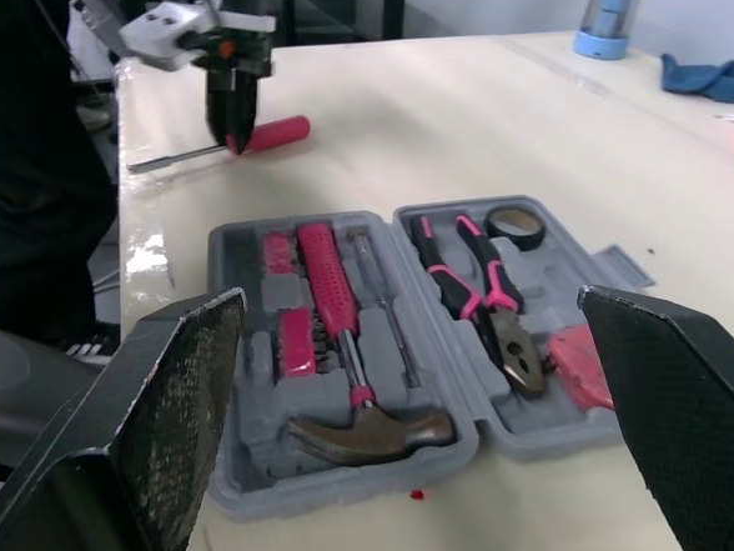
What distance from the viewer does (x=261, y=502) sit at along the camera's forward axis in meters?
0.203

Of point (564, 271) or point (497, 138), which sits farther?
point (497, 138)

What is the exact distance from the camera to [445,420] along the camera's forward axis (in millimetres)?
232

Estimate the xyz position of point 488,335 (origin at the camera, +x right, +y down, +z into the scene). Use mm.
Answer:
(67, 33, 273)

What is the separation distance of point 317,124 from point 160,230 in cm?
21.5

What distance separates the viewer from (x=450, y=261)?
12.57 inches

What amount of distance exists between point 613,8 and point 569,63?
9.1cm

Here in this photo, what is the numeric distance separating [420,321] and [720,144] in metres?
0.486

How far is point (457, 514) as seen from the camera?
0.218 meters

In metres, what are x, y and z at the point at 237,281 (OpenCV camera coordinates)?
(-0.081, 0.003, 0.308)

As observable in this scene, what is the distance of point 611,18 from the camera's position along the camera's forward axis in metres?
0.717

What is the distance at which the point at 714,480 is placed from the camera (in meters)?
0.064

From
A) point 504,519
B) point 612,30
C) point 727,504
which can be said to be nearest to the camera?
point 727,504

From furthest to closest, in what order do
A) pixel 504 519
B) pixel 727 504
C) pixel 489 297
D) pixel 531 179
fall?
1. pixel 531 179
2. pixel 489 297
3. pixel 504 519
4. pixel 727 504

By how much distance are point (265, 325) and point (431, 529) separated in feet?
0.446

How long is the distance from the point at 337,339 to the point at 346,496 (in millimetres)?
85

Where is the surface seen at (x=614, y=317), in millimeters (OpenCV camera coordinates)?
(45, 8, 89)

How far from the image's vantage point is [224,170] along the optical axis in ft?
1.432

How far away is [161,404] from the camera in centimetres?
6.4

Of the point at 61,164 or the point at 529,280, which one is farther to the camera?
the point at 61,164

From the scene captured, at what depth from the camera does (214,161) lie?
0.448 meters

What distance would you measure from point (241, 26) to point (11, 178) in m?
0.654

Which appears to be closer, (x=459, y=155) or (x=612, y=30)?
(x=459, y=155)
